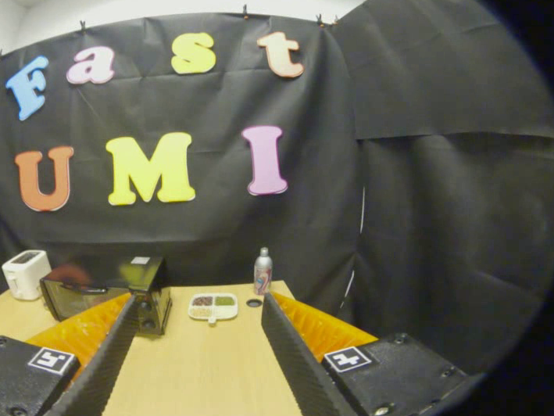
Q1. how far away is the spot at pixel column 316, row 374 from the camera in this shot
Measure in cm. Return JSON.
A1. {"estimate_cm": 7.3}

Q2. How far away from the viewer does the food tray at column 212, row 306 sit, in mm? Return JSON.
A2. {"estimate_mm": 730}

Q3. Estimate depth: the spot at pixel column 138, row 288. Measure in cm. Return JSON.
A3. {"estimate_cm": 50.4}

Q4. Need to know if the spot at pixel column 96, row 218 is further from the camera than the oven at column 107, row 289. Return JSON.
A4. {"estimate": true}

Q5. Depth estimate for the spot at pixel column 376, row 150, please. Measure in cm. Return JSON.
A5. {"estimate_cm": 98.0}

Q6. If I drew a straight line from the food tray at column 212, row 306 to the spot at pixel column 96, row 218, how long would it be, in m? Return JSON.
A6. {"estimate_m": 0.600}

